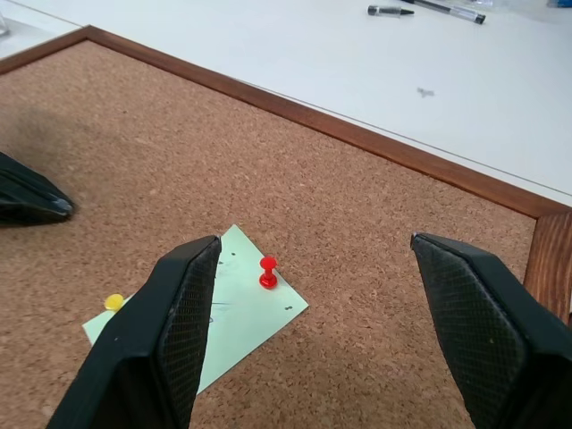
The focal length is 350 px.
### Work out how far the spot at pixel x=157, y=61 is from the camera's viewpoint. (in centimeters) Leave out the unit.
27.5

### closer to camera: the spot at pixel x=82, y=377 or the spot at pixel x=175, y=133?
spot at pixel x=82, y=377

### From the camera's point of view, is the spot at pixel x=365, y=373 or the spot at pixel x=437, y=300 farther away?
spot at pixel x=365, y=373

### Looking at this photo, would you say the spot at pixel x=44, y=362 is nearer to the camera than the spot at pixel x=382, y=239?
Yes.

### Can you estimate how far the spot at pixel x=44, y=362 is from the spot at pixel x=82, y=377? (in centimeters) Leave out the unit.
9.7

